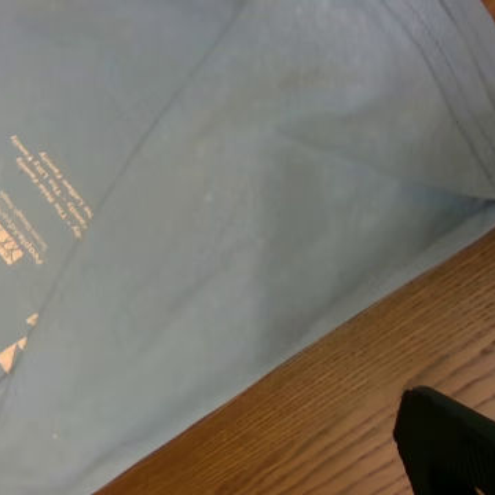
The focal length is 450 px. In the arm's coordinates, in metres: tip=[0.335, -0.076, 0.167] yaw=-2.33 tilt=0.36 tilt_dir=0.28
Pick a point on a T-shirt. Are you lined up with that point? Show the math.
T-shirt: pixel (114, 186)
Going straight down, the gripper lands at: (284, 235)
Error right in the picture: about -0.108 m
Error up in the picture: about 0.023 m
Picture right, in the arm's axes = (cos(yaw), sin(yaw)) = (cos(-2.33), sin(-2.33)) = (-0.688, -0.725)
Picture up, in the arm's axes = (-sin(yaw), cos(yaw)) = (0.725, -0.688)
Move = error right * picture right + error up * picture up = -0.108 * (-0.688, -0.725) + 0.023 * (0.725, -0.688) = (0.091, 0.062) m
New position = tip + move = (0.335, -0.076) + (0.091, 0.062) = (0.426, -0.014) m
Distance to move = sqrt(0.091^2 + 0.062^2) = 0.110 m
Lined up (within 0.02 m)? 0.110 >= 0.02, so no
